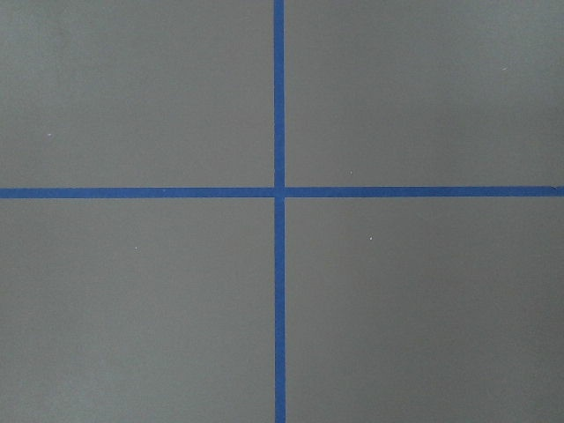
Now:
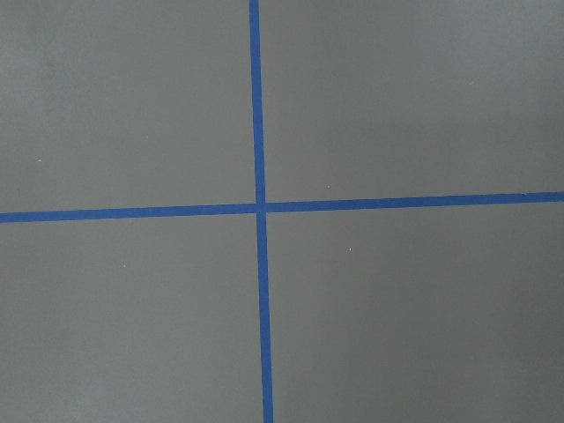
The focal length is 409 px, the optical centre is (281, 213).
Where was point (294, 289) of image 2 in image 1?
[311, 278]
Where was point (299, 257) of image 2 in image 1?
[317, 245]
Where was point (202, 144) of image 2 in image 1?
[220, 123]
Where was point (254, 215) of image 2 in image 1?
[272, 199]
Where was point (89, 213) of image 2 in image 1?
[100, 192]
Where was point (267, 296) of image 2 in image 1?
[283, 284]
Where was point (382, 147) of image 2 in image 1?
[409, 133]
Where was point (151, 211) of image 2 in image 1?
[164, 191]
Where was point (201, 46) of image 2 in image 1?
[222, 19]
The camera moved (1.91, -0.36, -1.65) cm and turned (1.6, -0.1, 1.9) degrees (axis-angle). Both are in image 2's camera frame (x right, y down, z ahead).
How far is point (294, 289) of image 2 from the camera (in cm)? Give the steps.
Match in image 1: (311, 278)
Lens distortion: small
Without the rotation = (311, 278) rotated by (-1.6, 0.1, -1.9) degrees = (314, 289)
Shift in x = 314 − 294 = 20 px
Pixels from centre = 314 − 281 = 33 px
Depth = (focal length × move right − pixels from centre × move ahead) / shift = (409 × 1.91 − 33 × (-1.65)) / 20 = (781.19 − (-54.45)) / 20 = 835.64 / 20 = 41.8 cm
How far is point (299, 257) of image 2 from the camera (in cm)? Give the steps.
Match in image 1: (317, 245)
Lens distortion: small
Without the rotation = (317, 245) rotated by (-1.6, 0.1, -1.9) degrees = (319, 255)
Shift in x = 319 − 299 = 20 px
Pixels from centre = 319 − 281 = 38 px
Depth = (focal length × move right − pixels from centre × move ahead) / shift = (409 × 1.91 − 38 × (-1.65)) / 20 = (781.19 − (-62.7)) / 20 = 843.89 / 20 = 42.2 cm
